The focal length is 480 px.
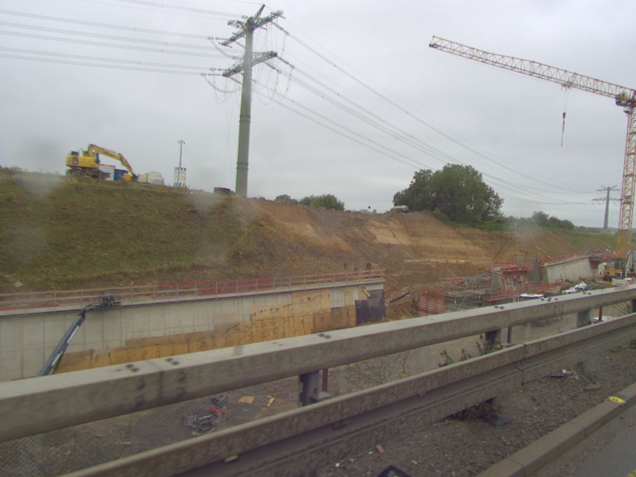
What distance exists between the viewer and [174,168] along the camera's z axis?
2480 inches

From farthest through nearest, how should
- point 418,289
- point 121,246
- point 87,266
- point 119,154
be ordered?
point 418,289
point 119,154
point 121,246
point 87,266

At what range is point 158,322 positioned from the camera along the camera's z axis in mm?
38182

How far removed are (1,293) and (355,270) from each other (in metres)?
32.8

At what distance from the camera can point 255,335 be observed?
43.7 metres

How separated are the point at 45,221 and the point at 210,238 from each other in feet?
49.8

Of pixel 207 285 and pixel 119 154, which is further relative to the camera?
pixel 119 154

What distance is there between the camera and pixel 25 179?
45.8 meters

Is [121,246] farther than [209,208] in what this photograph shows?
No

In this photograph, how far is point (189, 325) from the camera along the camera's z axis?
3975 cm

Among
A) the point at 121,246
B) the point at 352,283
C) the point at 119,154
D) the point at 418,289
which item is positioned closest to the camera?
the point at 121,246

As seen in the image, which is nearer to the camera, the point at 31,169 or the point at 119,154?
the point at 31,169

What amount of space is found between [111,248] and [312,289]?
64.0 feet

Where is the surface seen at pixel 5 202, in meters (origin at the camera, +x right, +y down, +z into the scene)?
(-27.52, -3.02, 41.71)

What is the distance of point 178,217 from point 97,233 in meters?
9.27

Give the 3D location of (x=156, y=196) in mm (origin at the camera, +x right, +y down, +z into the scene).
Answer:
(-17970, -4479, 52788)

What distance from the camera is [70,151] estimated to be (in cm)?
5390

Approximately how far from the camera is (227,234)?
5205cm

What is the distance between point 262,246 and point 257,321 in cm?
1102

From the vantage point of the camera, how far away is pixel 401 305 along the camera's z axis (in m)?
65.6

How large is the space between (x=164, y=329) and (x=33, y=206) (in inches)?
686

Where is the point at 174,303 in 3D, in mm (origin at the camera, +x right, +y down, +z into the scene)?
(-11864, 5131, 39227)

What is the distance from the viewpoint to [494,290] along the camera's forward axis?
217 ft
